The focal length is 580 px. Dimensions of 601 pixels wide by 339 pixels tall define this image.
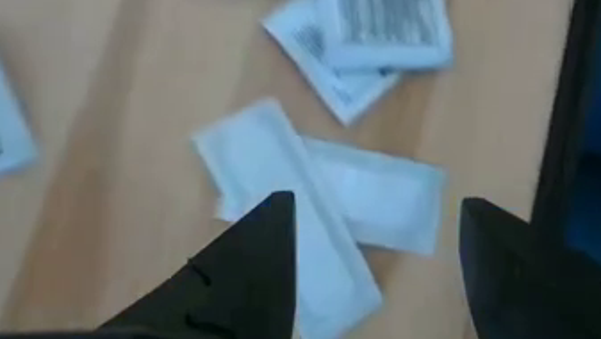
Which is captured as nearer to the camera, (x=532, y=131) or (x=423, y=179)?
(x=423, y=179)

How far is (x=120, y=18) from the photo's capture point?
194mm

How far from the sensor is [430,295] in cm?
23.2

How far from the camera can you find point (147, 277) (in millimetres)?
197

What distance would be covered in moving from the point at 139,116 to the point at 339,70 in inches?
2.94

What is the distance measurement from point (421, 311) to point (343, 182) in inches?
2.41

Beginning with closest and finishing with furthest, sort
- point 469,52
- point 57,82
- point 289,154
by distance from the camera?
point 57,82 < point 289,154 < point 469,52

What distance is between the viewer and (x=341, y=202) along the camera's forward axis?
218 millimetres

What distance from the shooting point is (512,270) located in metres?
0.083

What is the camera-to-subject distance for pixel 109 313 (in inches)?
7.60

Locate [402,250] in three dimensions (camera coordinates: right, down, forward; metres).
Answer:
(0.040, 0.031, 0.228)

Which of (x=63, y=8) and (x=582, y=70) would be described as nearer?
(x=63, y=8)

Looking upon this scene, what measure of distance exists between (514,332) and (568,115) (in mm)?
202

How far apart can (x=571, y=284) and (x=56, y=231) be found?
0.527ft

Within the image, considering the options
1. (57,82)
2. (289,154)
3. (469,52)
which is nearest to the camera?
(57,82)

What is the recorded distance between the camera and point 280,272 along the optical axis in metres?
0.085

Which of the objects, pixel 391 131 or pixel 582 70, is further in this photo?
pixel 582 70

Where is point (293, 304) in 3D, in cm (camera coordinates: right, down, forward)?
(-0.1, 2.2, 9.9)

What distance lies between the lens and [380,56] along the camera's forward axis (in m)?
0.221

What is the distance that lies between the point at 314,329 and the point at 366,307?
2.2 centimetres

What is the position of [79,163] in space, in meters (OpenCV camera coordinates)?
(-0.071, -0.002, 0.190)

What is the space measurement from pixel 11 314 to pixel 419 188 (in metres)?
0.147

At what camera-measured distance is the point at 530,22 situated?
251 mm
